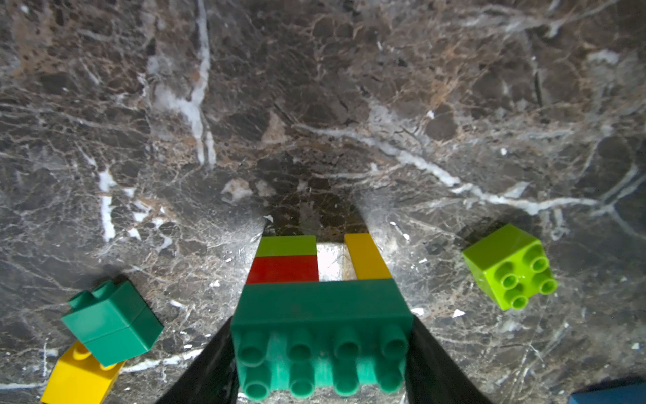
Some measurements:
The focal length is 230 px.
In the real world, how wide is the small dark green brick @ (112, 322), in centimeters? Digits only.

2.5

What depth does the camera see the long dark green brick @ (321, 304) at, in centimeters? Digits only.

8.3

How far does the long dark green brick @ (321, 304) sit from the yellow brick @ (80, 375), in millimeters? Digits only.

168

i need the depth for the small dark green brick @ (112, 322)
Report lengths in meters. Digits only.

0.126

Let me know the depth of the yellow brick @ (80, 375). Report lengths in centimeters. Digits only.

13.7

